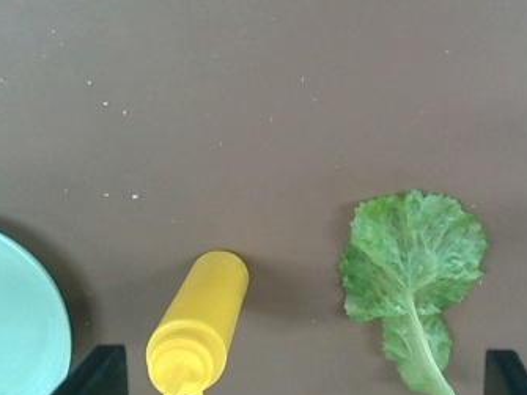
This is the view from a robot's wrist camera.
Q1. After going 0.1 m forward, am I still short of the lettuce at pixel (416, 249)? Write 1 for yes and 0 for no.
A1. 1

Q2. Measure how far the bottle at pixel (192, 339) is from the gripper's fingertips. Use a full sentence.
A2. The distance from the fingertips to the bottle at pixel (192, 339) is 0.214 m.

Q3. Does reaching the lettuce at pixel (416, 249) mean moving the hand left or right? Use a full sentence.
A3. Compared with the jaws, the lettuce at pixel (416, 249) is off to the right.

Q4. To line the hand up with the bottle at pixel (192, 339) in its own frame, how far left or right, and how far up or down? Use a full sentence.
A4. The gripper should go 0.080 m to the left and 0.077 m down.

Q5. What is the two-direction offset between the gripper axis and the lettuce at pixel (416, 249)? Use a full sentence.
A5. It's 0.065 m to the right and 0.062 m down in the gripper's frame.

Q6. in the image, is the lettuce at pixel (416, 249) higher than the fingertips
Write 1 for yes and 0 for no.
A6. 1.

